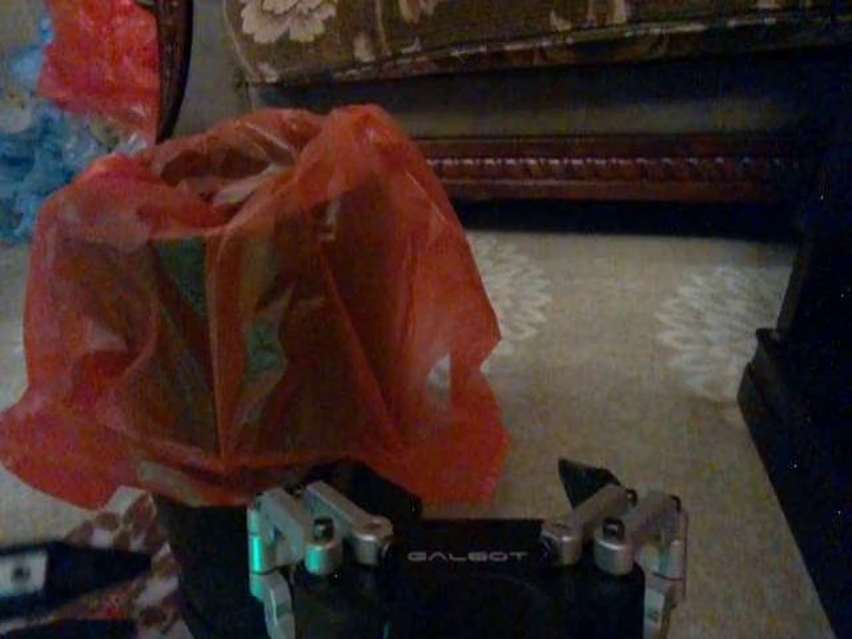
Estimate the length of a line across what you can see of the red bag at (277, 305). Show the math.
True span ≈ 29.9 cm
Opposite edges: (25, 310), (487, 302)
Span in the image = √((487 - 25)² + (310 - 302)²) = 462 px
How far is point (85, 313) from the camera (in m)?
0.250
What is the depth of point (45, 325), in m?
0.259
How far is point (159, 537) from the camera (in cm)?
42.6
